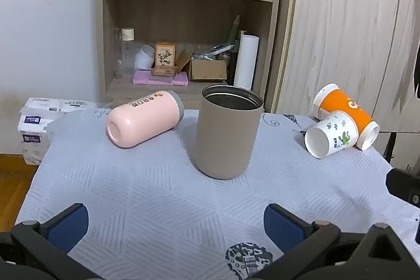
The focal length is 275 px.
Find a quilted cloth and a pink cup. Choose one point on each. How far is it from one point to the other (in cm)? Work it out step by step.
Quilted cloth: at (155, 194), depth ≈ 31.1 cm
Pink cup: at (144, 118), depth ≈ 37.4 cm
Offset in the image plane ≈ 9.5 cm
Depth offset = 37.4 - 31.1 = 6.3 cm
Distance = sqrt(offset in the image plane^2 + depth offset^2) = sqrt(9.5^2 + 6.3^2) = 11.4 cm
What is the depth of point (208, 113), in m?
0.303
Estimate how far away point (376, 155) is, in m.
0.413
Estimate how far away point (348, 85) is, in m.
0.689
